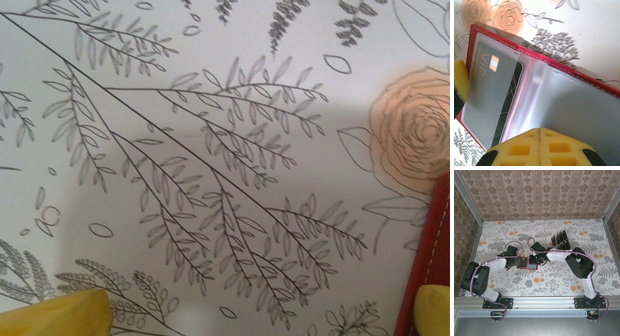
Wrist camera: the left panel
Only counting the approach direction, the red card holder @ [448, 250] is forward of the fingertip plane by 8 millimeters.
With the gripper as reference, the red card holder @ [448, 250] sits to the right.
